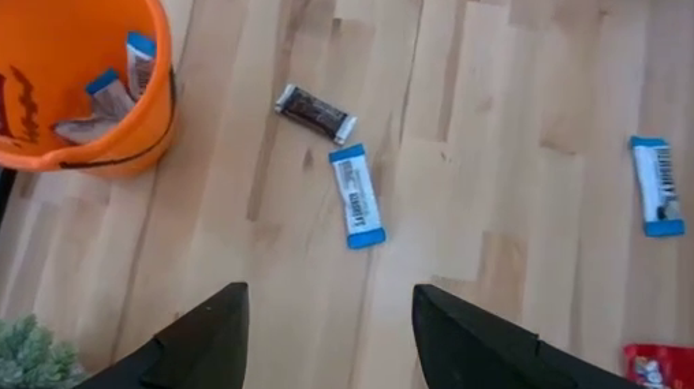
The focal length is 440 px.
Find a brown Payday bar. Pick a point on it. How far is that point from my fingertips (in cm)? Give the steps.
Where the fingertips would meet: pixel (333, 303), depth ≈ 11.0 cm
Brown Payday bar: pixel (302, 107), depth ≈ 42.9 cm
Forward = object depth - fingertip depth = 42.9 - 11.0 = 31.9 cm
Right of the fingertips ≈ 0.0 cm
Down from the fingertips ≈ -13.4 cm
Total distance = √(forward² + right² + down²) = √(31.9² + 0.0² + (-13.4)²) = 34.6 cm
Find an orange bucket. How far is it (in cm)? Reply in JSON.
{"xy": [29, 37], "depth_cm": 36.5}
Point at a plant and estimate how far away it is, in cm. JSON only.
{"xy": [4, 358], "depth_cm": 30.5}
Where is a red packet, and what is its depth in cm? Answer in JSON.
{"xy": [665, 366], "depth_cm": 38.1}
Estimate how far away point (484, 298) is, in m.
0.40
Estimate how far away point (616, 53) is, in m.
0.44
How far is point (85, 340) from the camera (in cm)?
40.4
